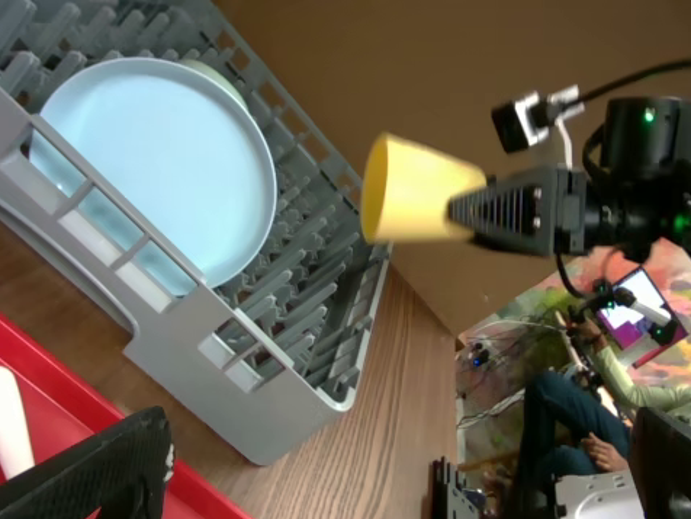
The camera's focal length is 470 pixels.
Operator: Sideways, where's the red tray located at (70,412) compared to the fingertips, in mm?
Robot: Left by 228 mm
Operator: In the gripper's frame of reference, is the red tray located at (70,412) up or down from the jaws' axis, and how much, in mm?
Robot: Down by 160 mm
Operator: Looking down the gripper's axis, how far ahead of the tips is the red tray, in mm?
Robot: Roughly 171 mm
